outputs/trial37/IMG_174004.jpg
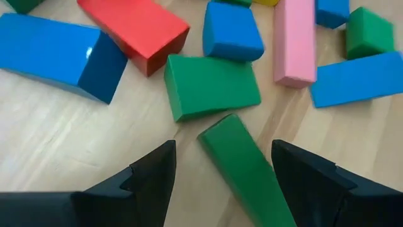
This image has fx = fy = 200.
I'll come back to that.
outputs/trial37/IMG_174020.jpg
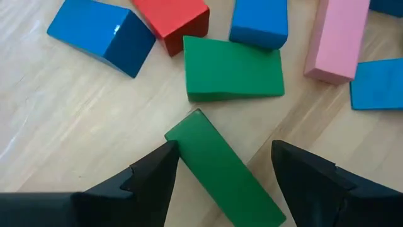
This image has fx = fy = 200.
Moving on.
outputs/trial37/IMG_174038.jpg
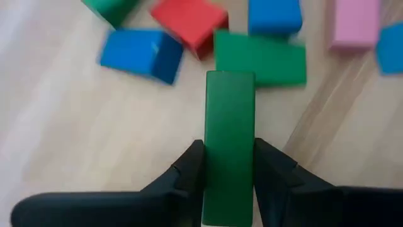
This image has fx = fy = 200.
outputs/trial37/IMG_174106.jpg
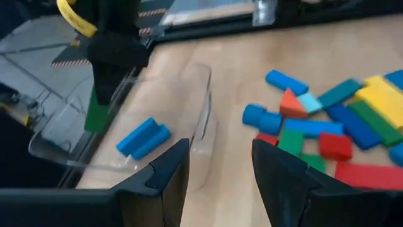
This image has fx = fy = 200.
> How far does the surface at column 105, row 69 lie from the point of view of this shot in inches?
9.2
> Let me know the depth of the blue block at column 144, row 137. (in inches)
13.3
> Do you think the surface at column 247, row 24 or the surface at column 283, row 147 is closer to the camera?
surface at column 283, row 147
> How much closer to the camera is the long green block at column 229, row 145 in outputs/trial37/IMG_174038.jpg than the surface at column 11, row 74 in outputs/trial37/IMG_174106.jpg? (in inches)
116.3
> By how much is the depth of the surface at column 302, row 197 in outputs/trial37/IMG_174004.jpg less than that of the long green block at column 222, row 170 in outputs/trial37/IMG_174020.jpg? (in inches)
1.0
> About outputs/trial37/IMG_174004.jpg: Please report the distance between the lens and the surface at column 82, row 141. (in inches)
3.9
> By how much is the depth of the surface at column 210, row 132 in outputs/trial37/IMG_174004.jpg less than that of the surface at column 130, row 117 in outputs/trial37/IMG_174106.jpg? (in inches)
12.7
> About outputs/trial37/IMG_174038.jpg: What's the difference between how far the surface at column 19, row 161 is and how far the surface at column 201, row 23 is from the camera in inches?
1.1
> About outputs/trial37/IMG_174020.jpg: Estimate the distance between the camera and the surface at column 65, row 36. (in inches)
4.4
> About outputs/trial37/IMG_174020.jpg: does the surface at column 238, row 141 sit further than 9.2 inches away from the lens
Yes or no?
No
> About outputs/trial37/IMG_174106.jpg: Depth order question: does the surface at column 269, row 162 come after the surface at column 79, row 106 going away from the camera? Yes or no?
No
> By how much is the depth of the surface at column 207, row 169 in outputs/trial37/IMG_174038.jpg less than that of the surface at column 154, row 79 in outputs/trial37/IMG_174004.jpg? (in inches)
1.1
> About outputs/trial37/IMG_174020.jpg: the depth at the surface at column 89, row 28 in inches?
4.1
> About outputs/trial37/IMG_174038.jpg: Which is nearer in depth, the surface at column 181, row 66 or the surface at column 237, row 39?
surface at column 237, row 39
